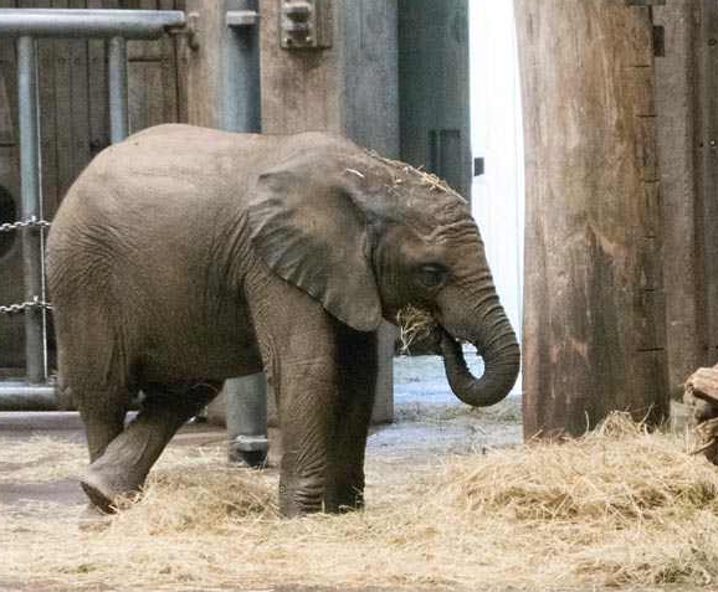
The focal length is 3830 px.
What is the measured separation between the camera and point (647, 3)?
605 inches

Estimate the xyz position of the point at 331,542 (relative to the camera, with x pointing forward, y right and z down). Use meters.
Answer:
(12.76, -0.09, 0.82)

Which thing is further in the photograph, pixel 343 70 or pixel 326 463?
pixel 343 70

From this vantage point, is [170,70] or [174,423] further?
[170,70]

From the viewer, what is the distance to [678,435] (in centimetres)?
1494

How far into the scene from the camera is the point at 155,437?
1482 cm

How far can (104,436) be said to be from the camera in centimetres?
1495

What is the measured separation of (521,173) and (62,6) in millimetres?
3576

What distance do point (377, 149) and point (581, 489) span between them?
683cm

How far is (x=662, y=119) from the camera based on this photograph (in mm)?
21027

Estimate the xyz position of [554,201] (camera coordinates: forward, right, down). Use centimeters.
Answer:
(1514, 77, -37)

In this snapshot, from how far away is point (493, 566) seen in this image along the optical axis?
39.1 feet

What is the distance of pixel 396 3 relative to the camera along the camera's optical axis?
26720 mm

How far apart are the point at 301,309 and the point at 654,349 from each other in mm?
2031

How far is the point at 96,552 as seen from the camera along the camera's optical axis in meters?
12.5

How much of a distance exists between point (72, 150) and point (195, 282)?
10290 mm

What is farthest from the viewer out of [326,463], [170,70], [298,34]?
[170,70]

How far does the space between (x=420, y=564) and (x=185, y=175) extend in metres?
2.91

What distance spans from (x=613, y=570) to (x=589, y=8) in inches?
159

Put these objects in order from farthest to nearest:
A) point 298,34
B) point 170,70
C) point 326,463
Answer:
point 170,70
point 298,34
point 326,463

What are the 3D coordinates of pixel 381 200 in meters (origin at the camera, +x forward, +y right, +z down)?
(13.83, 0.08, -0.35)

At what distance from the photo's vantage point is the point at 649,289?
15.2 m

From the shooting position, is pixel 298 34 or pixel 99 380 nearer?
pixel 99 380
